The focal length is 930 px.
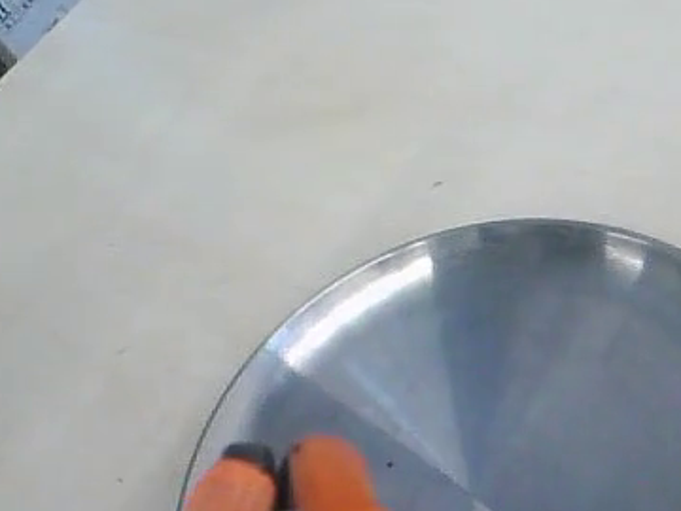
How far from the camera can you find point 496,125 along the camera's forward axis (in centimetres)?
49.7

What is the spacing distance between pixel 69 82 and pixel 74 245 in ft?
0.69

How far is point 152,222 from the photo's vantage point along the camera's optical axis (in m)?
0.58

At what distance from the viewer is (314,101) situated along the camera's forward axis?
1.921ft

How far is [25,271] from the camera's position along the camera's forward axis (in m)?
0.61

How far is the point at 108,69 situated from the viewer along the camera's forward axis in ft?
2.43

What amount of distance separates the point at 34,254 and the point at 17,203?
73mm

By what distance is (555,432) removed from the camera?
366 millimetres

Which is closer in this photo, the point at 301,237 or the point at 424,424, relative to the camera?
the point at 424,424

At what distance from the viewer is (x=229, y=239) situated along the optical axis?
0.54 meters

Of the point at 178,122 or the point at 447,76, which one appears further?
the point at 178,122

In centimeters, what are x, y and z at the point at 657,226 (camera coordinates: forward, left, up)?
(41.1, -13.5, 1.3)

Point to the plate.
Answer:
(630, 419)

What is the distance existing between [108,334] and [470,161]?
0.742 feet

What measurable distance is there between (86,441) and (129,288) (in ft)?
0.34

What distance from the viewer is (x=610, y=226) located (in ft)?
1.34

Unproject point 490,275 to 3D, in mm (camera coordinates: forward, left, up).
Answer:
(423, -67, -9)

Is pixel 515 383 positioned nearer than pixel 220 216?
Yes
